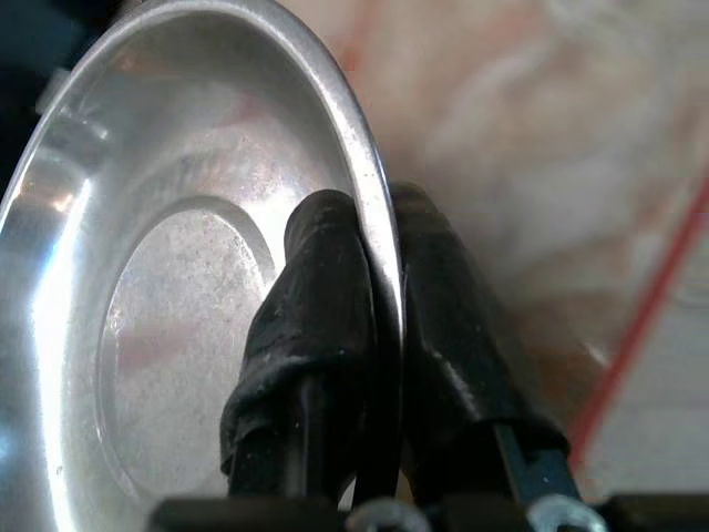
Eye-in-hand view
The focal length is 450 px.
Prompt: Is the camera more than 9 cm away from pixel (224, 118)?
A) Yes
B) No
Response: A

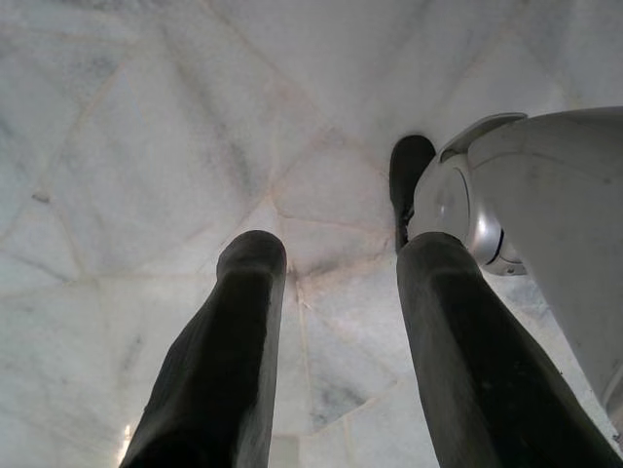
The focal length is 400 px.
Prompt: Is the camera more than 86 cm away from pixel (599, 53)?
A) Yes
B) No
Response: B

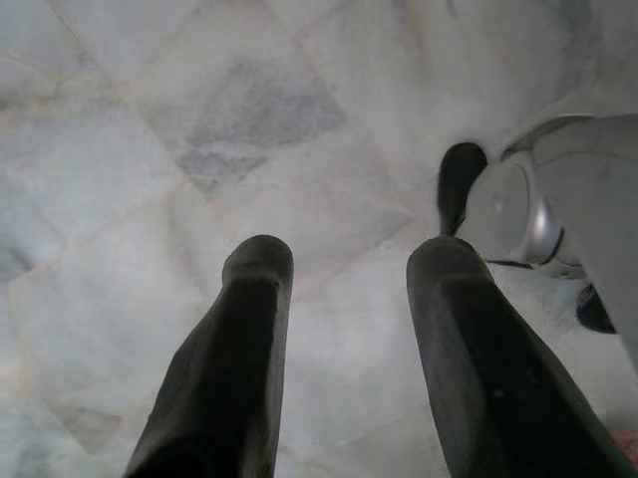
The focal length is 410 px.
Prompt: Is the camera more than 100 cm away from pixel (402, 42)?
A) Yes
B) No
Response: B

